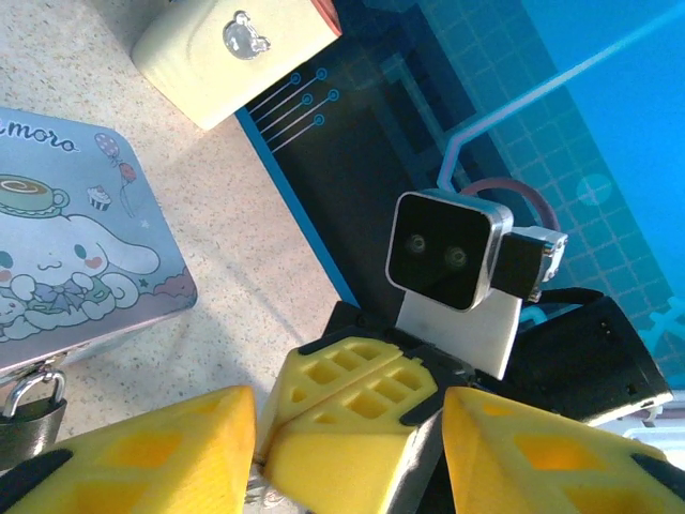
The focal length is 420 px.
If the camera pans right, will the pale cartoon tin box at x=93, y=270 drift toward the middle of the frame?
A. no B. yes
A
If the camera pans left, will the padlock at x=29, y=425 drift toward the middle of the frame?
A. yes B. no
A
